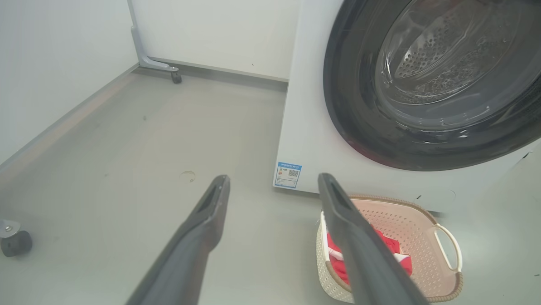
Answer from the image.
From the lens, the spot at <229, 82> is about 129.5 cm away.
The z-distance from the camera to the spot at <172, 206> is 66.5 cm.
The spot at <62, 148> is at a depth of 80.3 cm.
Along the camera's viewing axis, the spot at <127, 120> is 95.9 cm out.
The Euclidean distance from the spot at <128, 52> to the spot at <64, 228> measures 89.8 cm.
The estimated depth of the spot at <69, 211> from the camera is 62.2 cm.
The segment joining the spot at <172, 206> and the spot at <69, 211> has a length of 28.4 cm.
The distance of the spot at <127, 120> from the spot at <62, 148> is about 24.5 cm.
